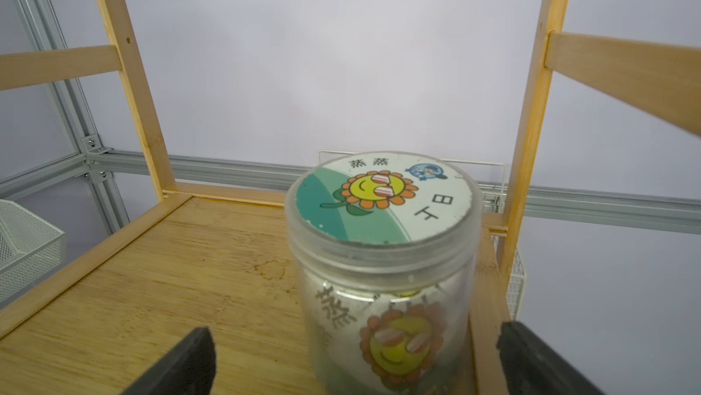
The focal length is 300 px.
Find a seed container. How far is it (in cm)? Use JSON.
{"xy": [380, 279], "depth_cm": 10.1}
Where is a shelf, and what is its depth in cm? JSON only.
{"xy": [138, 279], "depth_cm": 20.8}
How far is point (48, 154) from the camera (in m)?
0.545
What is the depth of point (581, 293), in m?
0.472
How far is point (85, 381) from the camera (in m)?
0.149
